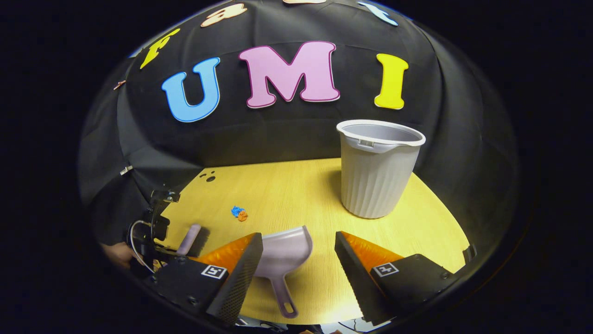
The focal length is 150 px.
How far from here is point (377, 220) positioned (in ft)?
1.17

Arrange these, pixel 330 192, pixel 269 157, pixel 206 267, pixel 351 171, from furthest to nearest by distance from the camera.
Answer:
pixel 269 157 → pixel 330 192 → pixel 351 171 → pixel 206 267

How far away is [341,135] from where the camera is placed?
31.3 centimetres

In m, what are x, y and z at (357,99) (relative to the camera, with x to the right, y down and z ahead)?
(0.247, -0.329, 0.510)

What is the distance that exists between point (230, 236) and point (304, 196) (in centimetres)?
28.2

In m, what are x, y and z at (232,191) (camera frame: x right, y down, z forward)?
(-0.258, 0.095, 0.544)

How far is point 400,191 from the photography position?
1.018 ft

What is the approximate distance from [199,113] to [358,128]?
2.114 ft

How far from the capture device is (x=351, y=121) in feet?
1.31

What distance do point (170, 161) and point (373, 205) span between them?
0.97 metres

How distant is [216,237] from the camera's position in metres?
0.33

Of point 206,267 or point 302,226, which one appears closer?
point 206,267

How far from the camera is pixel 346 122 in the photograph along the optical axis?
0.40m

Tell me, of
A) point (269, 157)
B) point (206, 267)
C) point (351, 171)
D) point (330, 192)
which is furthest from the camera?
point (269, 157)

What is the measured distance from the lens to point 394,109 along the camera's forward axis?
20.28 inches

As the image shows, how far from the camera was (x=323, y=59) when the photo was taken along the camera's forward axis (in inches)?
15.91

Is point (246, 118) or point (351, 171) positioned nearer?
point (351, 171)

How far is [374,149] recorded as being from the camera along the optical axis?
0.25m

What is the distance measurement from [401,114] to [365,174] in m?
0.51

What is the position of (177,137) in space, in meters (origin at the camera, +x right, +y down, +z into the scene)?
(-0.627, -0.196, 0.566)

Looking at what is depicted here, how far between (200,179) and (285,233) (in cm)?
58.8

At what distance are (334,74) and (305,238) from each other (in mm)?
632
